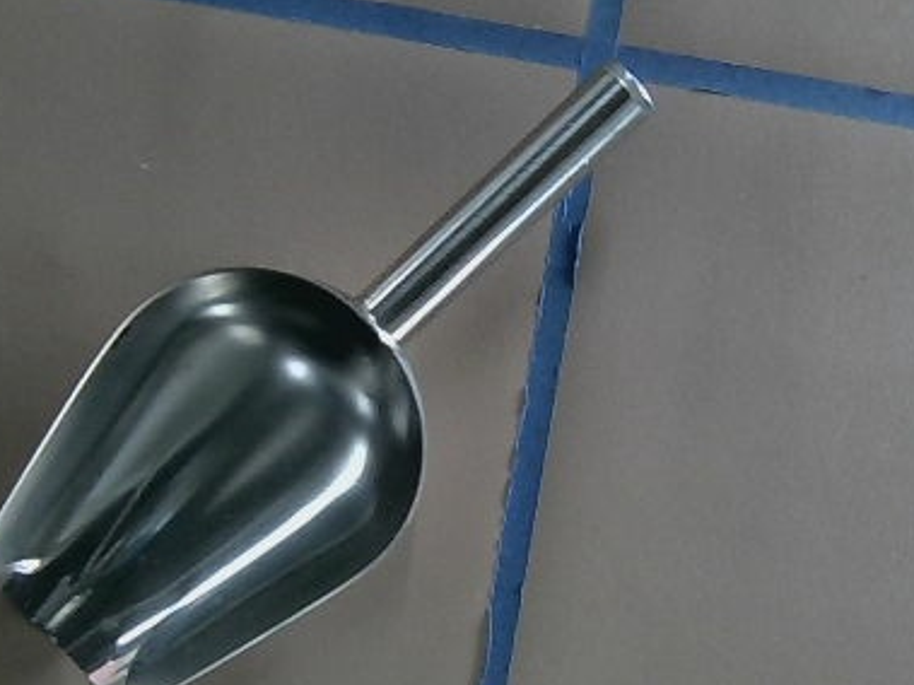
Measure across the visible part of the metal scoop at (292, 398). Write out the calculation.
Actual size ≈ 24.0 cm
Opposite edges: (53, 638), (623, 69)
Size in pixels = √((623 − 53)² + (638 − 69)²) = 805 px
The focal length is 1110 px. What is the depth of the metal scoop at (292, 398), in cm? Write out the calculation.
Distance = focal length × actual size / size in pixels = 1110 × 24.0 / 805 = 33.1 cm
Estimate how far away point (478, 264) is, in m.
0.318
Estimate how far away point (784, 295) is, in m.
0.368
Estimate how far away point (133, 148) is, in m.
0.357
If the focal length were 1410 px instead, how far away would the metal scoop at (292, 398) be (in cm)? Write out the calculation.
Distance = focal length × actual size / size in pixels = 1410 × 24.0 / 805 = 42.0 cm
